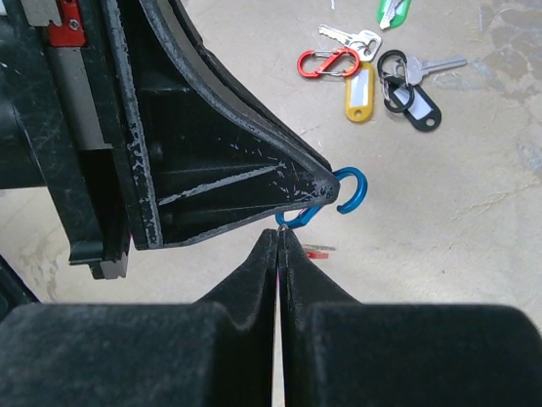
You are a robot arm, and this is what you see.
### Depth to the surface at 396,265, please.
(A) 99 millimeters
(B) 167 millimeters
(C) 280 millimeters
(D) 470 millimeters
(C)

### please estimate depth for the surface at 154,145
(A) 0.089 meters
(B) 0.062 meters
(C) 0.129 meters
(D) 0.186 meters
(C)

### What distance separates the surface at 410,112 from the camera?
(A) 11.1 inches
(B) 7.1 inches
(A)

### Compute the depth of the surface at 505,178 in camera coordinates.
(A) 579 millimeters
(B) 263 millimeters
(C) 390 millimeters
(B)

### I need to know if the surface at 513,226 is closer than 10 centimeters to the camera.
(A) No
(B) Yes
(A)

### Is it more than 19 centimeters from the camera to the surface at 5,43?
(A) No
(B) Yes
(A)

